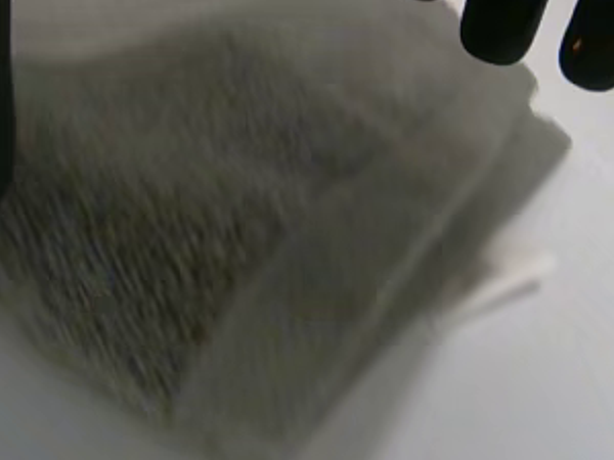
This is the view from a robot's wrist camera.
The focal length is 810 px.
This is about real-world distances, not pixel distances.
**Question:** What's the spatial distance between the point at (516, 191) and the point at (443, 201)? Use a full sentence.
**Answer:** The distance separating the point at (516, 191) and the point at (443, 201) is roughly 3.2 cm.

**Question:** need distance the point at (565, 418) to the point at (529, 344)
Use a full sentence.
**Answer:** distance from the point at (565, 418) to the point at (529, 344) is roughly 1.9 cm

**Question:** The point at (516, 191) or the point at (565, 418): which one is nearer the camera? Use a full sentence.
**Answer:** Depth-wise, of the point at (516, 191) and the point at (565, 418), the nearer is the point at (565, 418).

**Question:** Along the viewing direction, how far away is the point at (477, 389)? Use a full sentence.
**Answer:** Seen from the camera, the point at (477, 389) lies at a depth of 17.9 cm.

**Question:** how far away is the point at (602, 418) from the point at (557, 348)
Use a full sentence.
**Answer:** Measured point to point, the point at (557, 348) and the point at (602, 418) are 1.9 cm apart.

